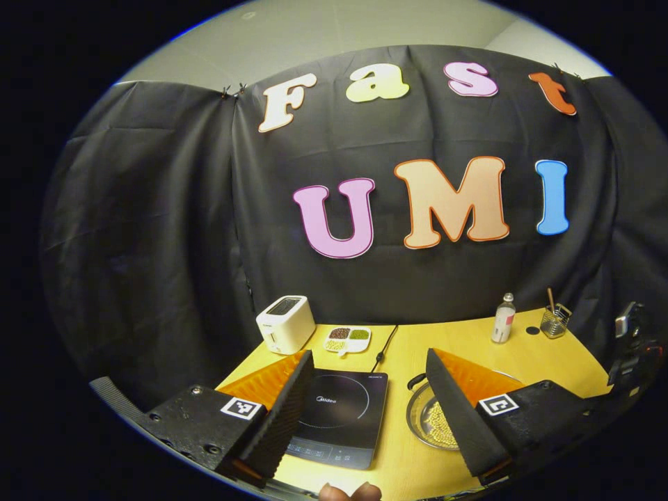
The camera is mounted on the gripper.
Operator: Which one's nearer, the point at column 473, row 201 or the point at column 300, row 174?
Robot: the point at column 473, row 201
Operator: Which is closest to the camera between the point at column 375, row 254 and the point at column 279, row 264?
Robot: the point at column 375, row 254
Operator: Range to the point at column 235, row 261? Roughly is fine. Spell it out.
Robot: ninety-five centimetres
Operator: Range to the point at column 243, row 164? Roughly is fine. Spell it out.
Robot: ninety centimetres
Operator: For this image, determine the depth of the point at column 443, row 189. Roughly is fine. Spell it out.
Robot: fifty-nine centimetres
